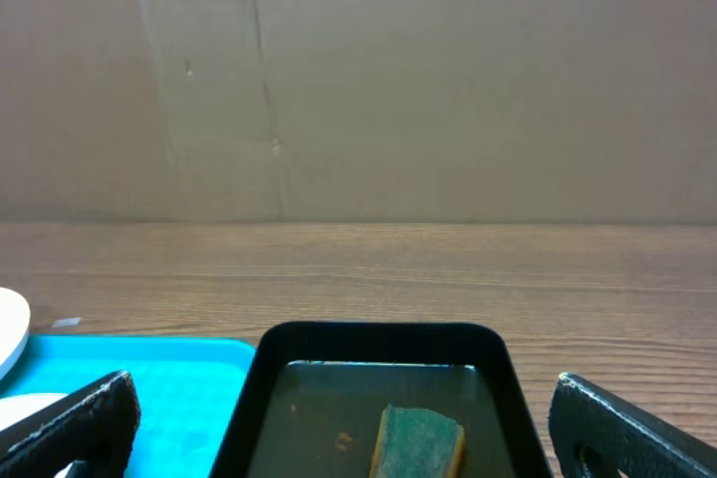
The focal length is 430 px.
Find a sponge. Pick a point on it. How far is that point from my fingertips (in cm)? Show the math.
Where the fingertips would meet: pixel (340, 395), depth ≈ 9.5 cm
Sponge: pixel (420, 437), depth ≈ 26.2 cm
Forward = object depth − fingertip depth = 26.2 − 9.5 = 16.7 cm
Right of the fingertips ≈ 4.8 cm
Down from the fingertips ≈ 8.8 cm
Distance = √(forward² + right² + down²) = √(16.7² + 4.8² + 8.8²) = 19.5 cm
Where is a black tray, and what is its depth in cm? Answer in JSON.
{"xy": [335, 369], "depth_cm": 35.7}
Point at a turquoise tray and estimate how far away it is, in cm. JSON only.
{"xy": [187, 371], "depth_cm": 36.6}
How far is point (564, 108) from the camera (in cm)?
53.5
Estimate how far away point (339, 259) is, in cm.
53.9
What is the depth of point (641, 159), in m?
0.552
